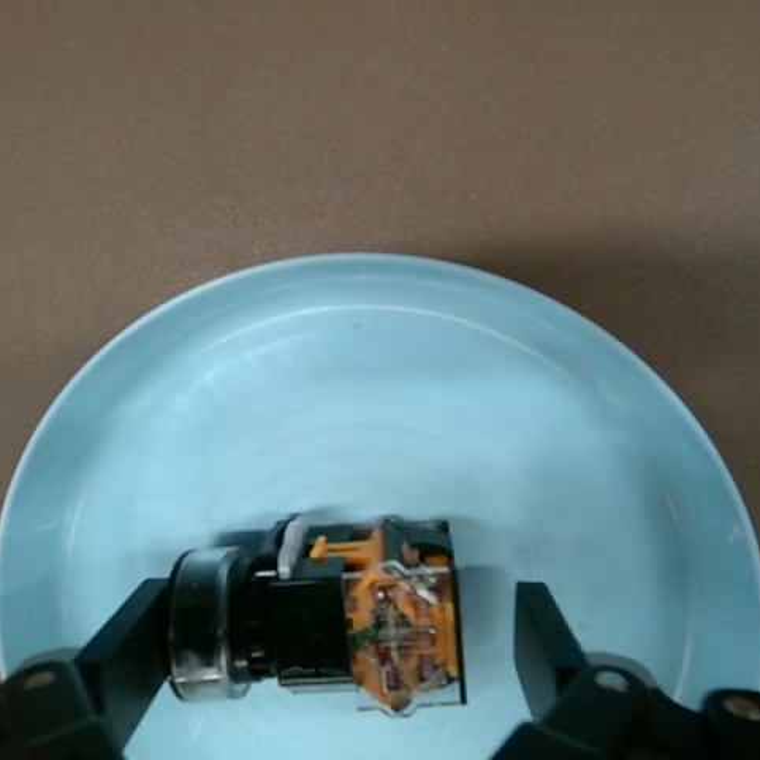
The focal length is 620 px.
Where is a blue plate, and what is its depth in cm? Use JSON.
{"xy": [344, 387], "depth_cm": 15.1}
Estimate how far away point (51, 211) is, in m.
0.155
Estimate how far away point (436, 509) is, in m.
0.154
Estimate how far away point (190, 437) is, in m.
0.155
